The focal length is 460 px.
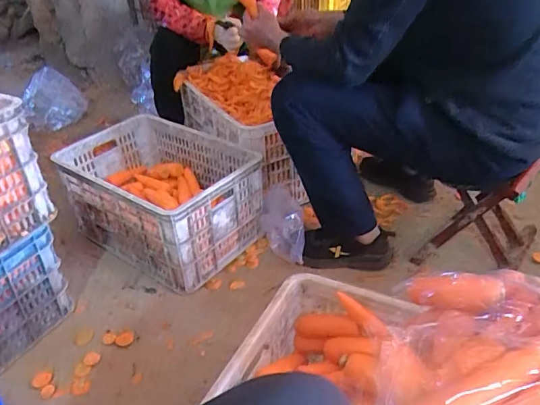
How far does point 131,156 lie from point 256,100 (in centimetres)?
45.7

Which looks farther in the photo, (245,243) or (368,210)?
(245,243)

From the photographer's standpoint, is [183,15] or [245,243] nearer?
[245,243]

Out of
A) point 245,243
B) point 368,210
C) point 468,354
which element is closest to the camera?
point 468,354

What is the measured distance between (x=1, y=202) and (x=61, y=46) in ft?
6.182

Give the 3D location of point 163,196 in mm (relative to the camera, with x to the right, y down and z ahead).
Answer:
(-313, -17, 1356)

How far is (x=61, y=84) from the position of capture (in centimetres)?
212.1

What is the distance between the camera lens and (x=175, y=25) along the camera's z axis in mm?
1678

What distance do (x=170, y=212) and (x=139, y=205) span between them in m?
0.089

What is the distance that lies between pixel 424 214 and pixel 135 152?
37.68 inches

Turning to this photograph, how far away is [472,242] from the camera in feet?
4.249

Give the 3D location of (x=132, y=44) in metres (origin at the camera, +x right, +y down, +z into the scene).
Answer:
(-0.699, -0.802, 2.363)

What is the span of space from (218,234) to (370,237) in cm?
39.2

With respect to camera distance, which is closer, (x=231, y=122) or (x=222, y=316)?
(x=222, y=316)

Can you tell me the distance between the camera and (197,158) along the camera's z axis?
142.8 centimetres

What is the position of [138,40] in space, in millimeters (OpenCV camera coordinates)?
(-651, -802, 2302)

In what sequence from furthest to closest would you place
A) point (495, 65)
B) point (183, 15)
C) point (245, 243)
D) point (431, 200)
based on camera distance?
1. point (183, 15)
2. point (431, 200)
3. point (245, 243)
4. point (495, 65)

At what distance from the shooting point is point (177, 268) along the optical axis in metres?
1.143

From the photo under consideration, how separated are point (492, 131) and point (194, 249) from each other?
0.730m

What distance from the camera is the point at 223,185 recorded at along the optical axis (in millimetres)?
1138

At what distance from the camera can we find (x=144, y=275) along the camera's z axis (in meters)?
1.222

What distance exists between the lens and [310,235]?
133.2cm

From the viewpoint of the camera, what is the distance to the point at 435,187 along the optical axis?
147.0 cm
